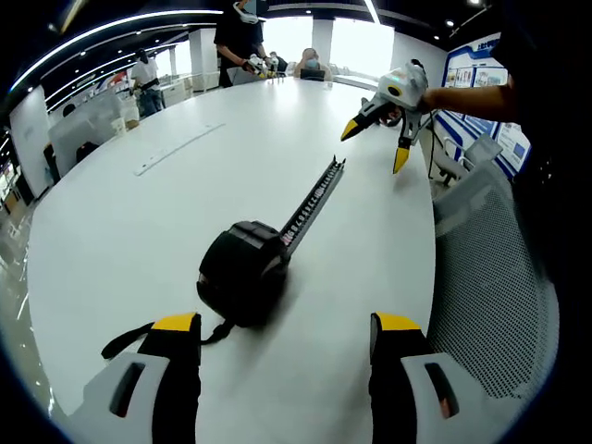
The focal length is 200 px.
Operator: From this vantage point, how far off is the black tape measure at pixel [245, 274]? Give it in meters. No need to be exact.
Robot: ~0.13 m
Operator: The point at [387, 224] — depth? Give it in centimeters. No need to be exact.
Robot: ~28 cm
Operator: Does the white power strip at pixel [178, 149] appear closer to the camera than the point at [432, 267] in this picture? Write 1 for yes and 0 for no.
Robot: 0
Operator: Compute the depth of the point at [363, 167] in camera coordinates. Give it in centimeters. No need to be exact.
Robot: ~39 cm
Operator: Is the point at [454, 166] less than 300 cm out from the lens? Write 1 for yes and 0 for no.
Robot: 1
